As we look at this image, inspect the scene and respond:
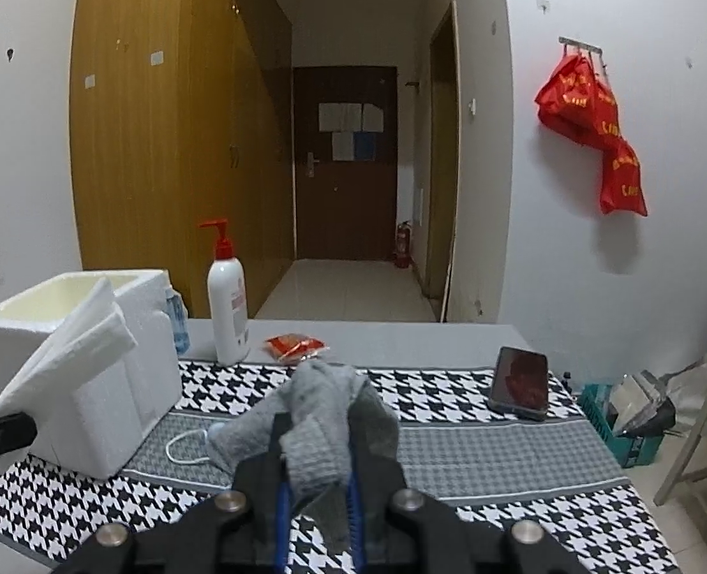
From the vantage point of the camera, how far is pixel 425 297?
10.215 ft

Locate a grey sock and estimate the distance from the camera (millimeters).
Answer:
(327,419), 96 millimeters

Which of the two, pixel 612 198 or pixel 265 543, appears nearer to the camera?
pixel 265 543

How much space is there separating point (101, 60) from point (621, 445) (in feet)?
9.032

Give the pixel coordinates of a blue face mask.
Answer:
(219,425)

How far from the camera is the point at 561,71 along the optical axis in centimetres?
111.2

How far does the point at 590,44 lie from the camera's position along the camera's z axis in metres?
1.108

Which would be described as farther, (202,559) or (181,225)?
(181,225)

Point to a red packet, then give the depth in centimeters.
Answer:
(293, 345), 54.0 centimeters

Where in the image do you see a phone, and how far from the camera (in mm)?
[520, 381], 474 mm

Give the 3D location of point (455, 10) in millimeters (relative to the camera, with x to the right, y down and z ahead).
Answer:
(617, -1585, 1768)

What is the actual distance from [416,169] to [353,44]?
1.483m

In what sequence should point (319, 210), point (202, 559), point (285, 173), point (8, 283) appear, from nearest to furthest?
1. point (202, 559)
2. point (8, 283)
3. point (285, 173)
4. point (319, 210)

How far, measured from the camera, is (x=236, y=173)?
217.9cm

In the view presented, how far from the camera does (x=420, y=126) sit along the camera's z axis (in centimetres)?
324.1

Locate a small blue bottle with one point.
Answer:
[178,324]

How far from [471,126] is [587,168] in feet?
2.259

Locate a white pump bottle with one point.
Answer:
(228, 310)

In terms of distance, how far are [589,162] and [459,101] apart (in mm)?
958

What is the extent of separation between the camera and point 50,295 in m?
0.376

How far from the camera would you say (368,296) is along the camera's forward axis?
3102 mm

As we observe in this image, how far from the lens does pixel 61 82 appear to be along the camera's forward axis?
1.227m

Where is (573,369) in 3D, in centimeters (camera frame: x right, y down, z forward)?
(99.1, 34.0, 151.8)
